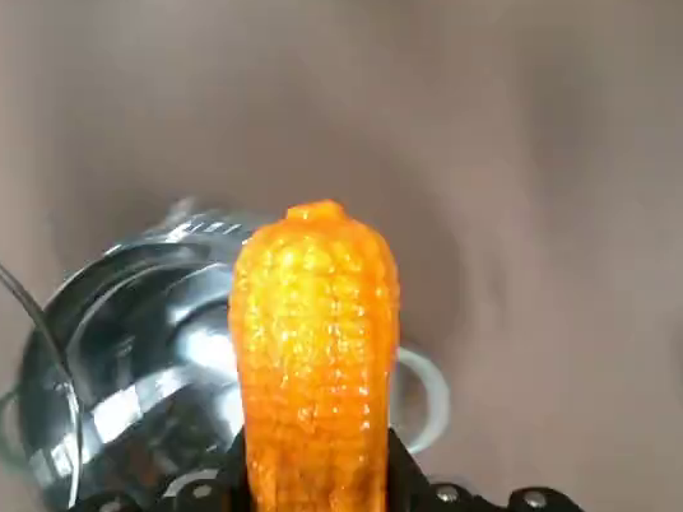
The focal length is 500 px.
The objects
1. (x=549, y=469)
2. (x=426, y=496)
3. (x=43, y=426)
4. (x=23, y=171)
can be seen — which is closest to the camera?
(x=426, y=496)

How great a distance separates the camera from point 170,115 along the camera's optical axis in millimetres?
419

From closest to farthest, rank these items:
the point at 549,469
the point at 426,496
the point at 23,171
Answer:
1. the point at 426,496
2. the point at 549,469
3. the point at 23,171

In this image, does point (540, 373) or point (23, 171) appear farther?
point (23, 171)

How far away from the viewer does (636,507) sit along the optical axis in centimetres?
40.4

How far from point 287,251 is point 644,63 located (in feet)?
1.265

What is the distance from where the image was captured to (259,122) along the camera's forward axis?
0.412m

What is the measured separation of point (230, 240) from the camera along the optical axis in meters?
0.368

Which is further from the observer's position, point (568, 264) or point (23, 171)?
point (23, 171)

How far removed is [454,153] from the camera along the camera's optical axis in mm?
397

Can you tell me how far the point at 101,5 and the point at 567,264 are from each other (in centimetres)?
43.9

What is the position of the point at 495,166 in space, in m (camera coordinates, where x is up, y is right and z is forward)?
(0.072, 0.123, 0.394)

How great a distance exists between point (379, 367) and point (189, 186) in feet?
1.136

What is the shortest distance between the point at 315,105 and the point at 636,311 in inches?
12.20

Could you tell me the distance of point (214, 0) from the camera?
40.8 centimetres

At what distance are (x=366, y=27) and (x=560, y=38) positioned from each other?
151 mm

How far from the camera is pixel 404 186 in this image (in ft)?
1.324

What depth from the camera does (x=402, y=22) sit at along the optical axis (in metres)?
0.394

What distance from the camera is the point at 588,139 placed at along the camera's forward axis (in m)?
0.385

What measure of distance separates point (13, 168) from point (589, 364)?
52.1cm

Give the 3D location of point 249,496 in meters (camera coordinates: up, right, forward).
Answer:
(-0.060, -0.023, 0.120)

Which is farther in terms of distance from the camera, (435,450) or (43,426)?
(435,450)

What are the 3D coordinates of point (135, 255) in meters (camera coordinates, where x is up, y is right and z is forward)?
(0.000, -0.153, 0.368)
